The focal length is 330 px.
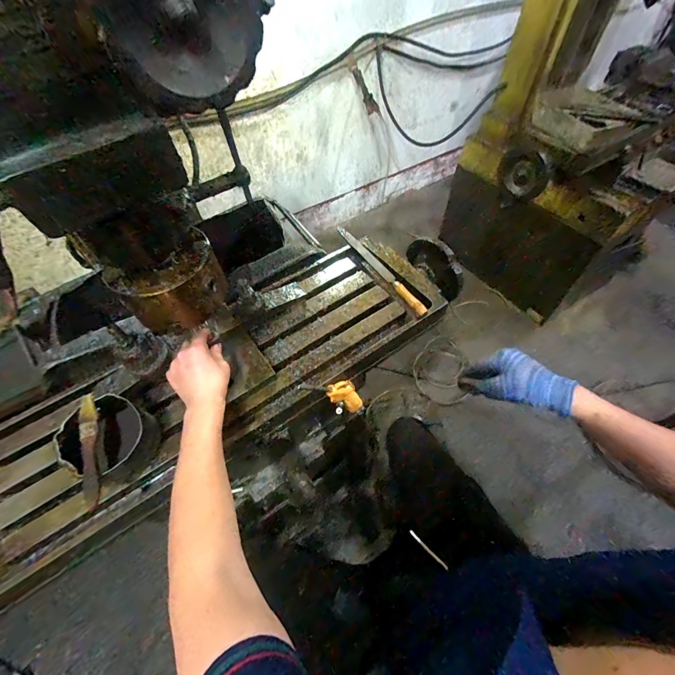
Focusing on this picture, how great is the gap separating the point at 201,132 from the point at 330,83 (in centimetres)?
62.4

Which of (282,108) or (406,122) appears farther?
(406,122)

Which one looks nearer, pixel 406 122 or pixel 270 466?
pixel 270 466

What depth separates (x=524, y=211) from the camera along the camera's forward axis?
1.489 m

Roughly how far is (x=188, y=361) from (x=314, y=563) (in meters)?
0.413

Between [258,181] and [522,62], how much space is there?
120.0cm

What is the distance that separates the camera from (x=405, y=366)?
154.4 cm

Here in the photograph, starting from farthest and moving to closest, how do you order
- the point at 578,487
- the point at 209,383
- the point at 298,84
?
the point at 298,84
the point at 578,487
the point at 209,383

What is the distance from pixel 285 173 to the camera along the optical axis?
5.629 ft

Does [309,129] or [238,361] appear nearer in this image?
[238,361]

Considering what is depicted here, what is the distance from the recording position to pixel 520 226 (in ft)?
5.144

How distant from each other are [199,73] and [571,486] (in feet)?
4.988

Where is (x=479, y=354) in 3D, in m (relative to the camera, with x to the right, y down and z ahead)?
(0.934, 0.110, 2.196)

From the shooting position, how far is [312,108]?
1565 mm

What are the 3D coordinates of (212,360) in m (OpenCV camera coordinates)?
(-0.171, 0.031, 0.455)

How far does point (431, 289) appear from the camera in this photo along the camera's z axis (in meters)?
0.619

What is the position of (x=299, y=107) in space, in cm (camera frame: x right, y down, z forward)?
(-17.5, -104.6, 152.4)

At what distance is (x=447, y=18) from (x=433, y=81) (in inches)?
10.67

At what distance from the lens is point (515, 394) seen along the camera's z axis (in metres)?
0.434

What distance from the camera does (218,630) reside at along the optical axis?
0.783 ft

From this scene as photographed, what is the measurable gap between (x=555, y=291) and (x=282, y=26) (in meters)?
1.717

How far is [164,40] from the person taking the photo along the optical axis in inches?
8.51

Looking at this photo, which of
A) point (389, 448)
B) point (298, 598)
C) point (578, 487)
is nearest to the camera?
point (298, 598)
